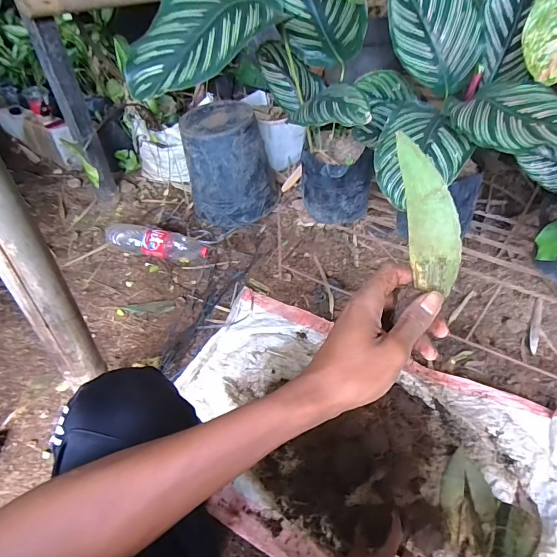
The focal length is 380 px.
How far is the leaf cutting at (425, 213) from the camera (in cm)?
30.4
